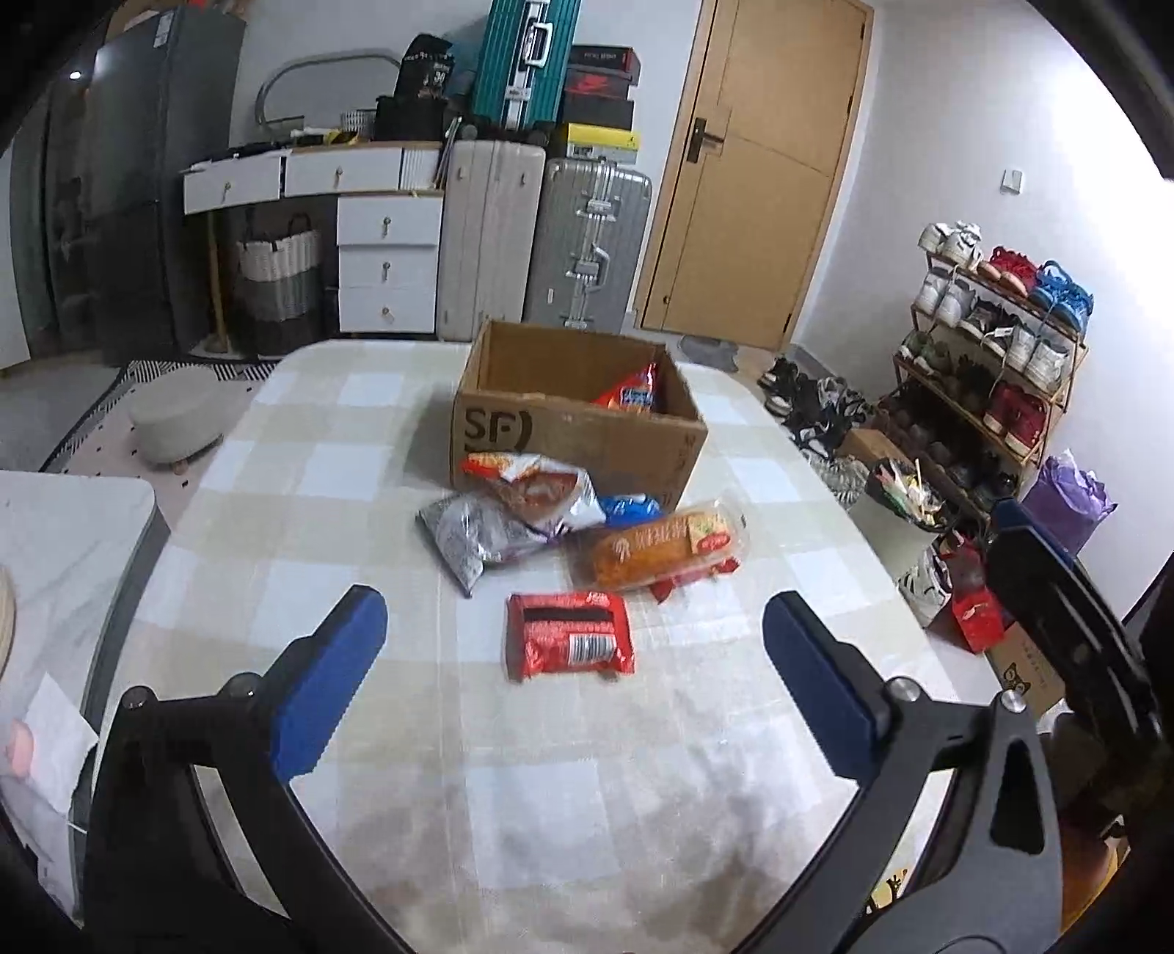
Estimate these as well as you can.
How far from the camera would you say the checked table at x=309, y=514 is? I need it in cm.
40 centimetres
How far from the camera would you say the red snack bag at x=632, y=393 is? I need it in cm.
54 centimetres
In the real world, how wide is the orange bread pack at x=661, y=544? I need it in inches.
2 inches
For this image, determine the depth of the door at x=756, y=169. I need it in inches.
84 inches
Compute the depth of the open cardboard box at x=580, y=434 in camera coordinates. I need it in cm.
42 centimetres
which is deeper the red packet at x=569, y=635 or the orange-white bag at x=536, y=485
the orange-white bag
